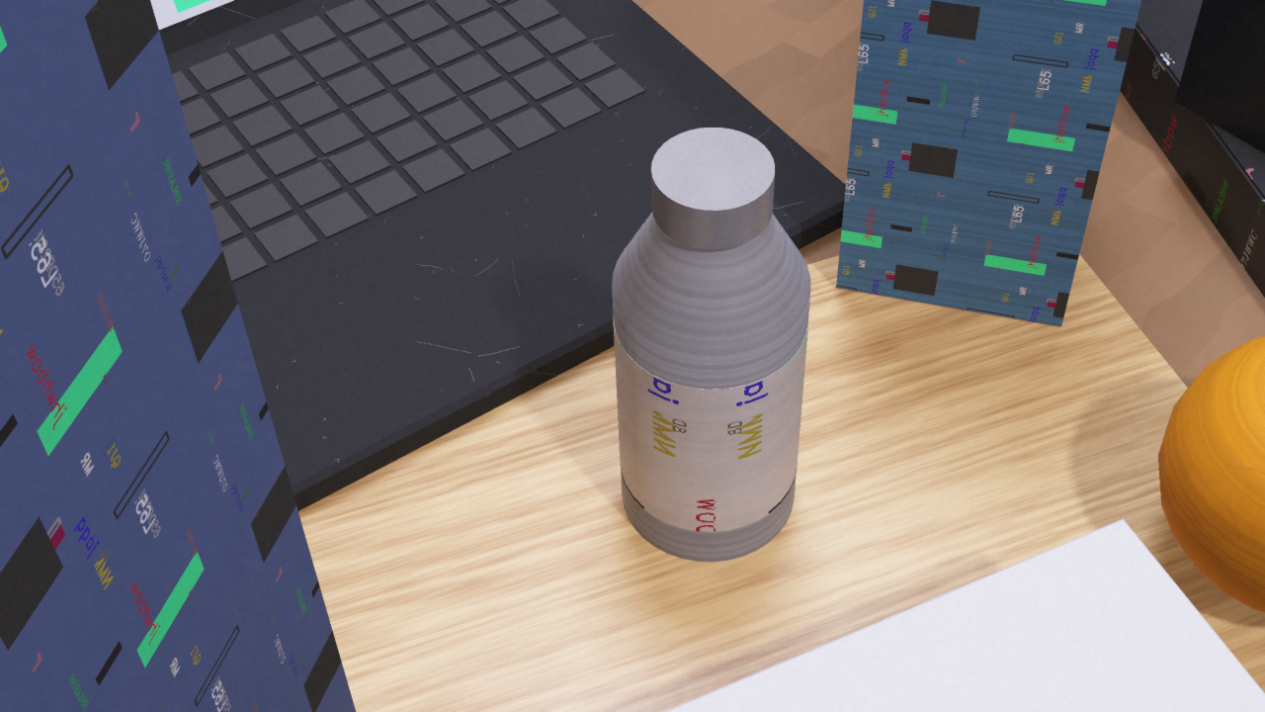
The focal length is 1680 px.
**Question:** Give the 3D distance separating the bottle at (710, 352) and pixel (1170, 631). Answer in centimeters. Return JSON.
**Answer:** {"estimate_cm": 12.8}

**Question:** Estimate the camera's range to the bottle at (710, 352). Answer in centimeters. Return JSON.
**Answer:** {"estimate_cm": 41.9}

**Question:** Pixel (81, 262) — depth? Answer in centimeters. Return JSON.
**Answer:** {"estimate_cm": 25.3}

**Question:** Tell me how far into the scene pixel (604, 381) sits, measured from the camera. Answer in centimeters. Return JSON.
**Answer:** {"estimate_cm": 53.3}

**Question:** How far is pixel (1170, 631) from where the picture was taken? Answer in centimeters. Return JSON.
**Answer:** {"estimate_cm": 39.4}

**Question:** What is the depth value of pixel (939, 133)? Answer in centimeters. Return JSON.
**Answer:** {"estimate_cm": 49.8}

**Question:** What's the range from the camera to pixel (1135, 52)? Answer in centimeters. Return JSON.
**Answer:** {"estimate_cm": 60.5}

